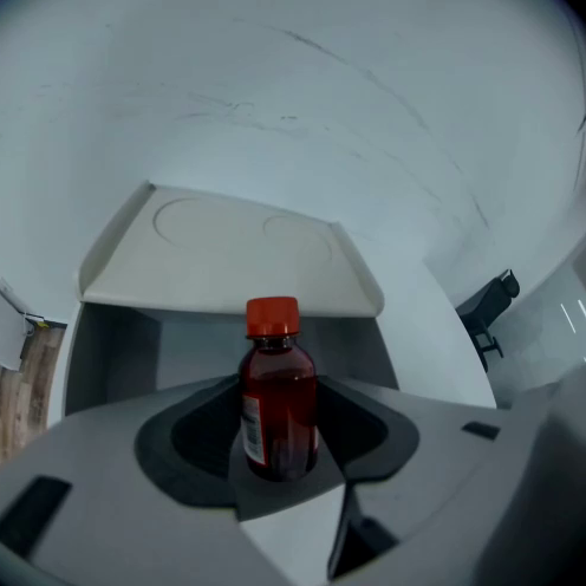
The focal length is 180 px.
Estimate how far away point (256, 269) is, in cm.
12.1
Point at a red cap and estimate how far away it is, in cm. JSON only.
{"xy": [271, 317], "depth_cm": 9.6}
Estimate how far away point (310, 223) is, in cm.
19.8
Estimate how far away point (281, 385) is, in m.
0.085
